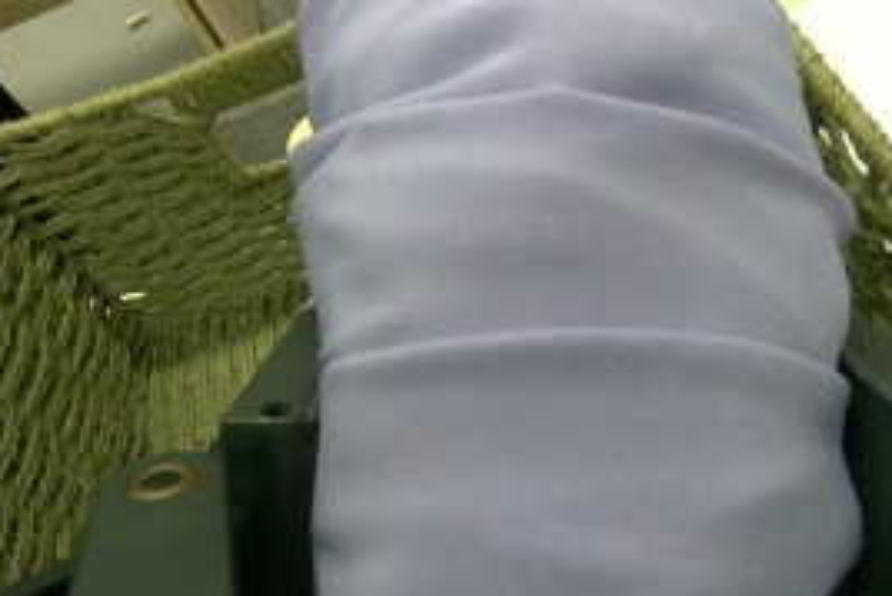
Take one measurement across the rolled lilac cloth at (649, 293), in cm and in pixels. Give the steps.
Real size ≈ 5.8 cm
Edge pixels: (314, 293), (847, 293)
Apparent size = 847 - 314 = 533 px
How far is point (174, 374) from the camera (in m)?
0.313
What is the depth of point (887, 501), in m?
0.074
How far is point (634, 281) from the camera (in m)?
0.068
